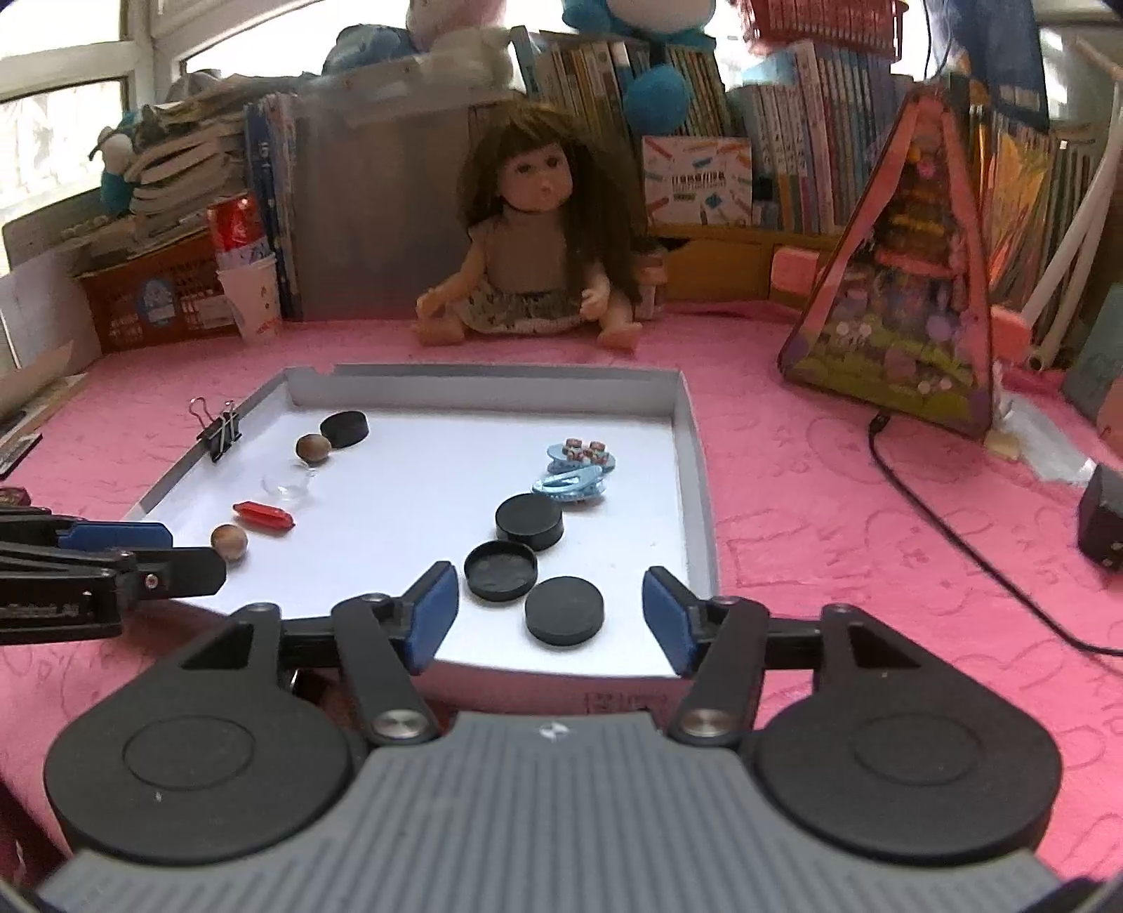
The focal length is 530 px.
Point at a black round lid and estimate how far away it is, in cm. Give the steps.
Pixel: (563, 607)
Opposite edges: (525, 611), (603, 611)
Size in the image = 603 - 525 = 78 px
Physical size ≈ 3.2 cm
Depth = focal length * physical size / size in the image = 530 * 3.2 / 78 = 21.7 cm
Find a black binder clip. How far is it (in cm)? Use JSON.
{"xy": [220, 432], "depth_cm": 29.8}
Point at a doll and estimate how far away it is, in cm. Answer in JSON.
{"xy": [544, 201], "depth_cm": 43.5}
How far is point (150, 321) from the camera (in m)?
0.60
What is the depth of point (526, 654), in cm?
20.0
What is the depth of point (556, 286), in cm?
47.8
